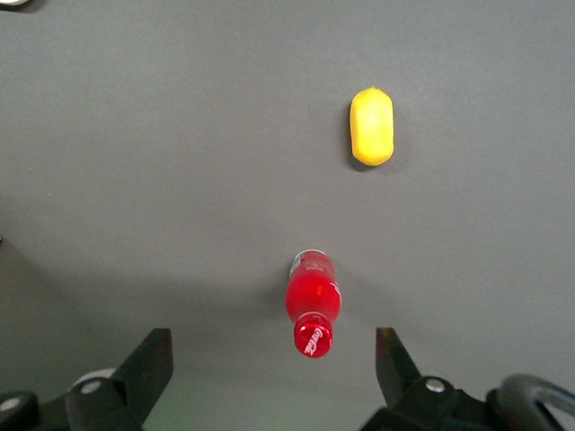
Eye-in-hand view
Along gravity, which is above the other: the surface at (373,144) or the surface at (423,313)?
the surface at (373,144)
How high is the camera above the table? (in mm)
approximately 418 millimetres
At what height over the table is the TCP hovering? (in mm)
approximately 270 millimetres
